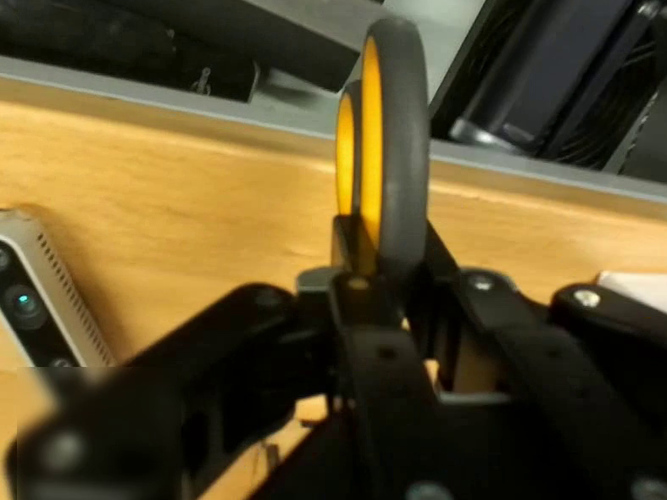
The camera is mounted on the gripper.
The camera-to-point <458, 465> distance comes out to 75 mm.
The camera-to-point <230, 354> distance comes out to 102 mm.
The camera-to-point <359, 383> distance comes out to 90 mm.
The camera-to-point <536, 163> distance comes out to 330 mm.
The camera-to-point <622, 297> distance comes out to 128 mm.
